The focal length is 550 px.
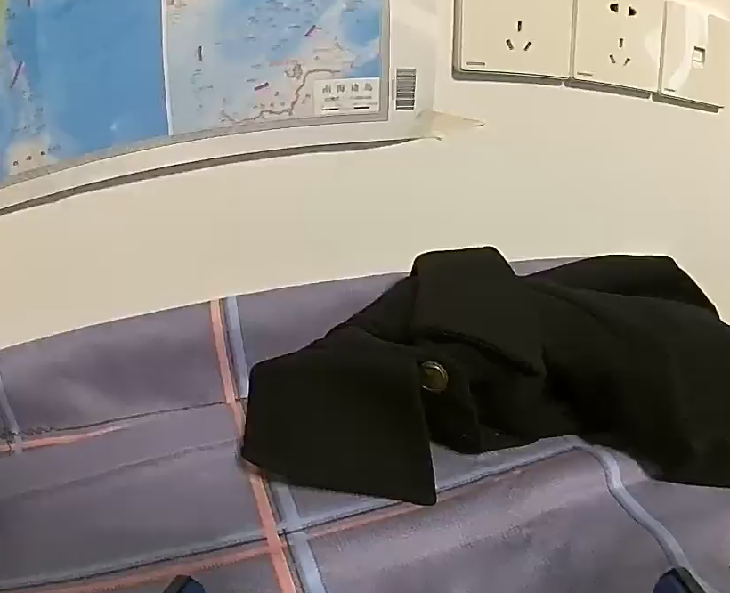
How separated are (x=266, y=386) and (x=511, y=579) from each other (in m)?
0.146

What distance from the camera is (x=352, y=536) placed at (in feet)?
0.741

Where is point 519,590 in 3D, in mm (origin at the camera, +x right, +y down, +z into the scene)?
(62, 117, 192)

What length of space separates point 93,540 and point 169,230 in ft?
0.700

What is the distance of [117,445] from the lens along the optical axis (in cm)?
29.6

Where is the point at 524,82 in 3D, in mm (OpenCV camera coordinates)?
(113, -167, 381)

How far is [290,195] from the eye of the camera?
380mm

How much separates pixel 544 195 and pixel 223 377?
11.17 inches

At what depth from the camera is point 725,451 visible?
23.7 cm

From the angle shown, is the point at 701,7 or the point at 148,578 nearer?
the point at 148,578

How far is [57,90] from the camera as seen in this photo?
0.305m

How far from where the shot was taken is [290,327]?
39.3 cm

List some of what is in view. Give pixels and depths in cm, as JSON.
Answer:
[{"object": "black coat", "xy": [541, 381], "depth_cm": 27.4}]

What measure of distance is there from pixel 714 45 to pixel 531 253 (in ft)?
0.908

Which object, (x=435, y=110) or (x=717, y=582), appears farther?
(x=435, y=110)

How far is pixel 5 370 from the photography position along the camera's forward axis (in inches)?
13.35

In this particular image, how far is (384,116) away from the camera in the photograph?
370mm

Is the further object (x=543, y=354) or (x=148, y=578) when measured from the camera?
(x=543, y=354)
